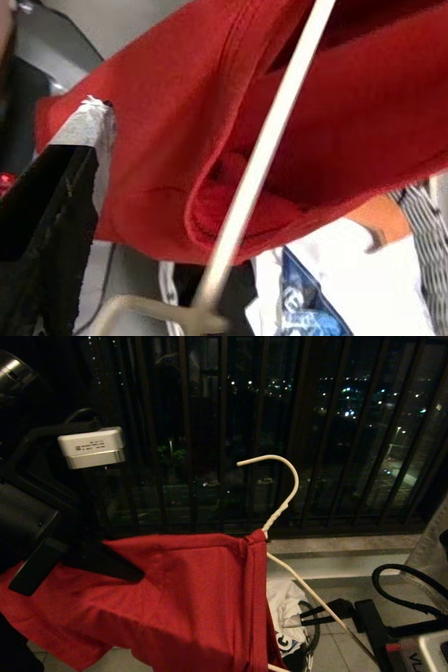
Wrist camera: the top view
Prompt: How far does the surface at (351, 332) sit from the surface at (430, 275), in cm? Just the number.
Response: 16.7

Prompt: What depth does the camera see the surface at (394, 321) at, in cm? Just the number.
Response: 51.0

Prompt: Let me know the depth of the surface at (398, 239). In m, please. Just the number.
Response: 0.551

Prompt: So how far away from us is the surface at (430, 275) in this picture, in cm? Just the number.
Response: 59.8

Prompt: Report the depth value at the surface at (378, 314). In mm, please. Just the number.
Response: 510

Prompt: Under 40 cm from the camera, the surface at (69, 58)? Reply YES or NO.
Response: NO.

